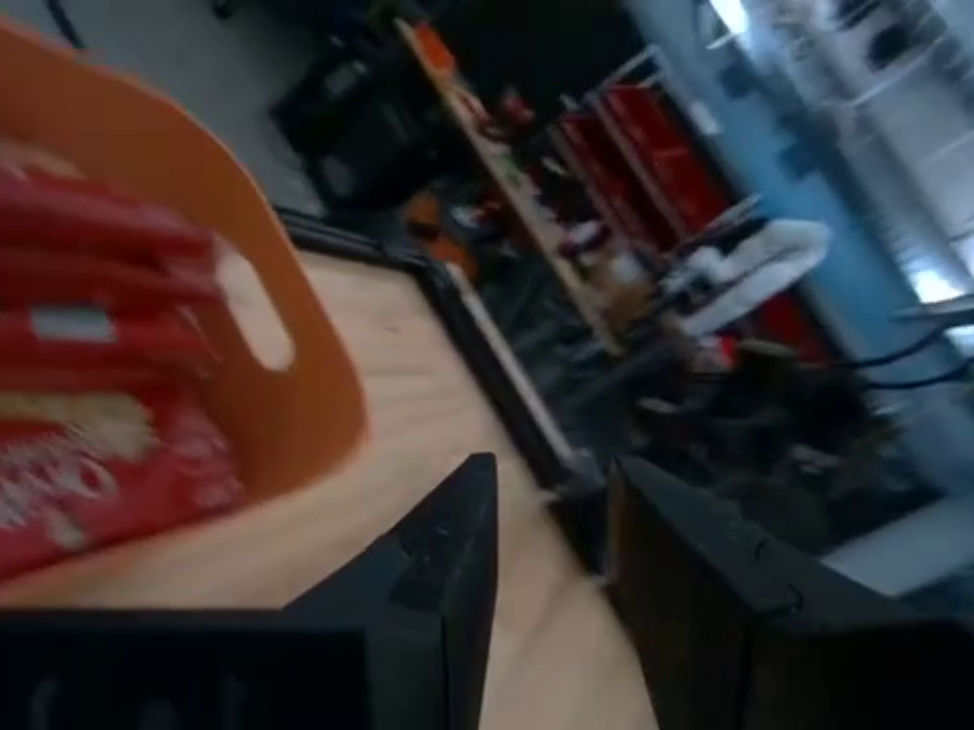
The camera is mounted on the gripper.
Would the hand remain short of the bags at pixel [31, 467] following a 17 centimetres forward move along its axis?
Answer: nope
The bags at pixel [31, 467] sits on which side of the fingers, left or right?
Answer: left
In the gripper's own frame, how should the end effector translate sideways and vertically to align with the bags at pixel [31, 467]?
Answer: 15.4 centimetres to the left, then 4.0 centimetres down
